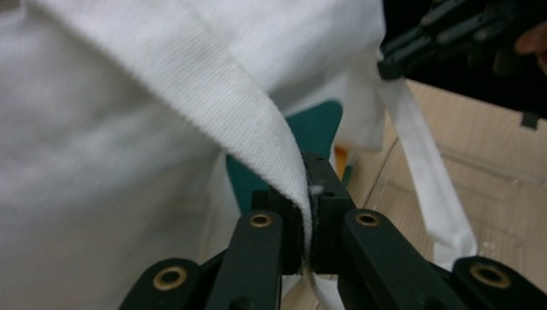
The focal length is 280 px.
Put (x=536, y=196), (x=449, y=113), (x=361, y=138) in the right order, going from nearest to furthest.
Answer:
1. (x=361, y=138)
2. (x=536, y=196)
3. (x=449, y=113)

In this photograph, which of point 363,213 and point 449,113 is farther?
point 449,113

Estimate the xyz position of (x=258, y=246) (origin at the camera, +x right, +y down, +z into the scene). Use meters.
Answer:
(-0.003, 0.020, 0.062)

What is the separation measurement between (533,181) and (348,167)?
26.0cm

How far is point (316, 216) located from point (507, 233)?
1.212ft

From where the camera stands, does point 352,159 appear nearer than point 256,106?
No

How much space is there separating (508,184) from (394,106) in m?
0.26

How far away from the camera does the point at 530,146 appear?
438mm

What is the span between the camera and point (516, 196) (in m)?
0.36

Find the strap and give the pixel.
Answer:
(427, 169)

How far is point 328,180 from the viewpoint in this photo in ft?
0.30

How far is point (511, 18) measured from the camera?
187 mm

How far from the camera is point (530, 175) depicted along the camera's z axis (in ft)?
1.29

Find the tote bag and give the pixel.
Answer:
(130, 144)

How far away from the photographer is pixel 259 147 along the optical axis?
81 mm

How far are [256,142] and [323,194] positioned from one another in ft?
0.08

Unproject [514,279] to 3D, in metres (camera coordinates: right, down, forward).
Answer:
(0.047, 0.024, 0.054)

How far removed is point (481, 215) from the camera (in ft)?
1.12

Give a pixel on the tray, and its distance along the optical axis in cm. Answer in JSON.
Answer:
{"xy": [490, 187], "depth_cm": 37.5}

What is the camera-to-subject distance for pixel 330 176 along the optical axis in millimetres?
93
